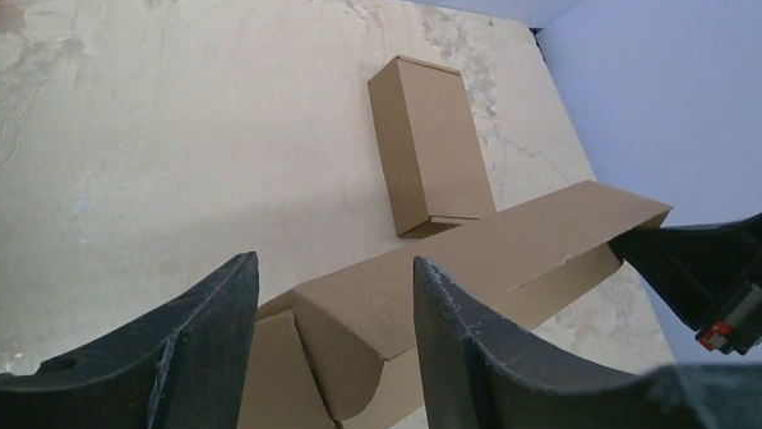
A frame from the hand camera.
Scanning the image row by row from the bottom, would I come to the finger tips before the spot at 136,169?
yes
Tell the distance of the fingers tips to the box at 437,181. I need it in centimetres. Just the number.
33.5
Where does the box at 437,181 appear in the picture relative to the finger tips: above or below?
above
